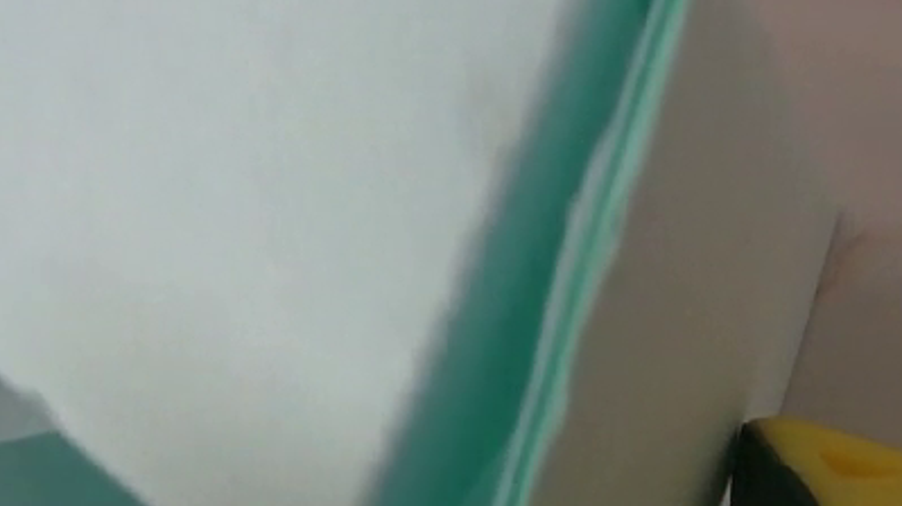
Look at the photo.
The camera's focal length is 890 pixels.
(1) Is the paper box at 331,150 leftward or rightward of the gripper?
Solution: Left
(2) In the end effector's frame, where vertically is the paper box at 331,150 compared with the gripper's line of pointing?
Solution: Up: 5.1 centimeters
